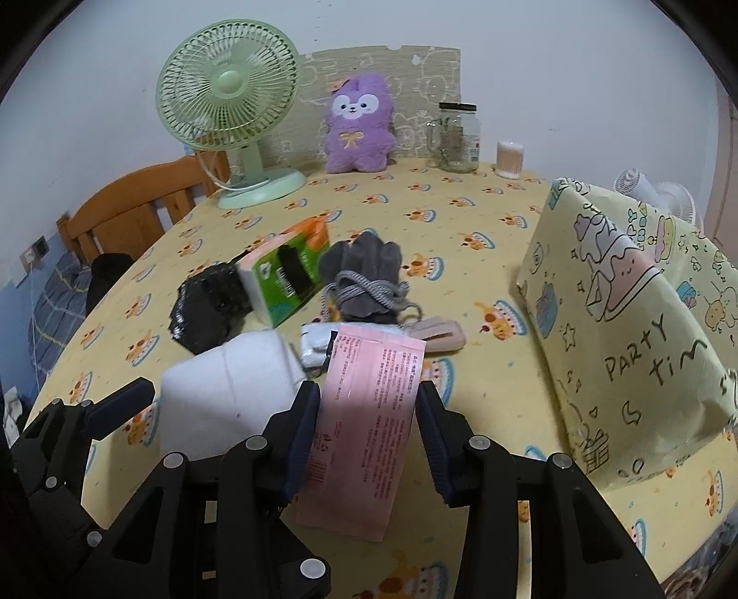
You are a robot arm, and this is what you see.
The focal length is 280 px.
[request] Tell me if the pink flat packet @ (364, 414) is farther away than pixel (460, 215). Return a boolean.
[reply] false
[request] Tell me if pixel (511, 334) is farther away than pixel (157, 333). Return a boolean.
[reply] false
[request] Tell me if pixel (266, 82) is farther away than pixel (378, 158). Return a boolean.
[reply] false
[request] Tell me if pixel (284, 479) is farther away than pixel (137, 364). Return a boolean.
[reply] false
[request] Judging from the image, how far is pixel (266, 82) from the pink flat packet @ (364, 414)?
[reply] Estimated: 0.435 m.
